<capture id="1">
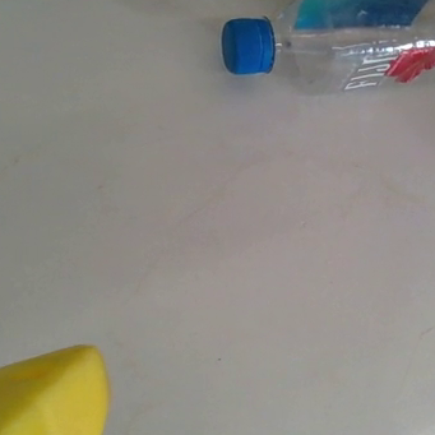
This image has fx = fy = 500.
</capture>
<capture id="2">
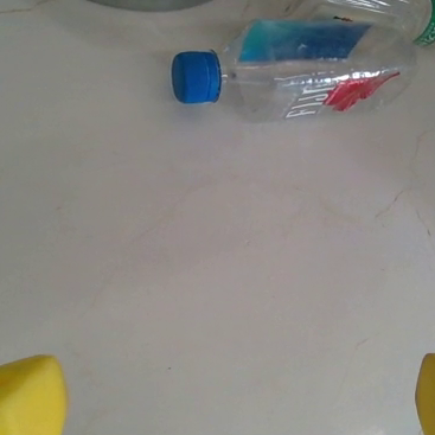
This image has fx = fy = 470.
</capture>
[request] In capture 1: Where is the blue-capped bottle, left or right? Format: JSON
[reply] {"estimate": "right"}
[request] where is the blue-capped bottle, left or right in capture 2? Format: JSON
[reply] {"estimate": "right"}
